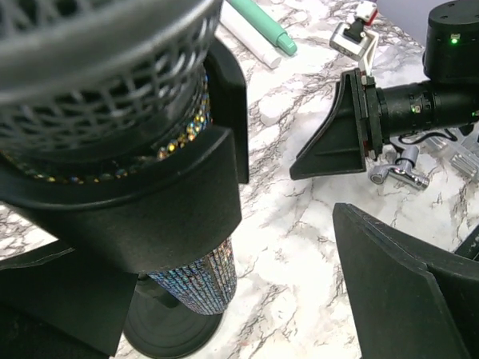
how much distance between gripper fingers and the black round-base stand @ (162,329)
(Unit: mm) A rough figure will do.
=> 247 millimeters.
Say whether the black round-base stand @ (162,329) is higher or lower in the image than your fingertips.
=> Lower.
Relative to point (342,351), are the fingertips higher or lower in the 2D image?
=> Higher.
